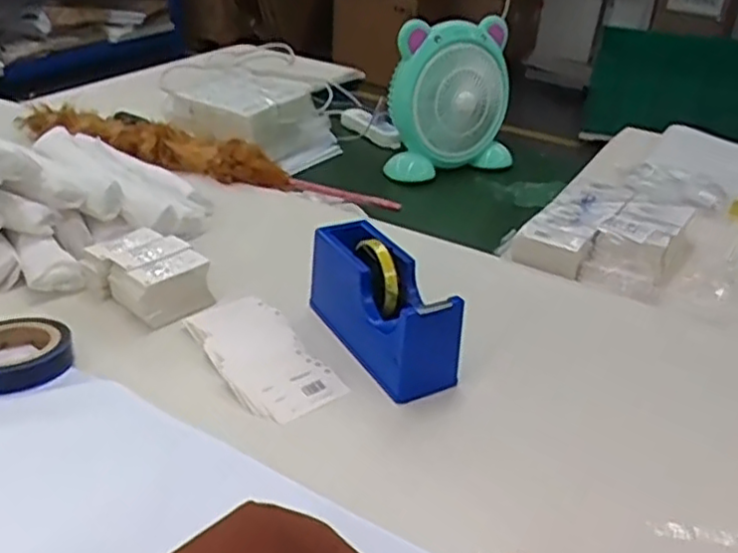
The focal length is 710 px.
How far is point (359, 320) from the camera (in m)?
0.733
